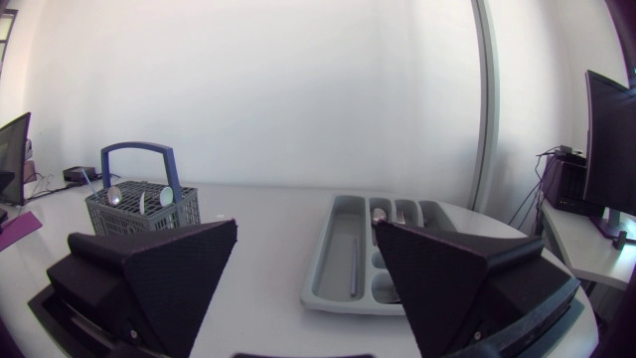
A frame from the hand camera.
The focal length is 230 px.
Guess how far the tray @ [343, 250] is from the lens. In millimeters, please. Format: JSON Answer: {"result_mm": 420}
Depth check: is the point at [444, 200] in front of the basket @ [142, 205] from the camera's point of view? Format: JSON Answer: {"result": false}
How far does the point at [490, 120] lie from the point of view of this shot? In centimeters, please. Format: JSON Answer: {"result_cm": 51.9}
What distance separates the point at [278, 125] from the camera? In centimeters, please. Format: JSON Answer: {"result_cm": 77.7}
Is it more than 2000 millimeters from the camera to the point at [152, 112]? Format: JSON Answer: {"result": false}
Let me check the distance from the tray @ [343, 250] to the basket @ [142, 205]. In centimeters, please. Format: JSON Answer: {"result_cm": 36.4}
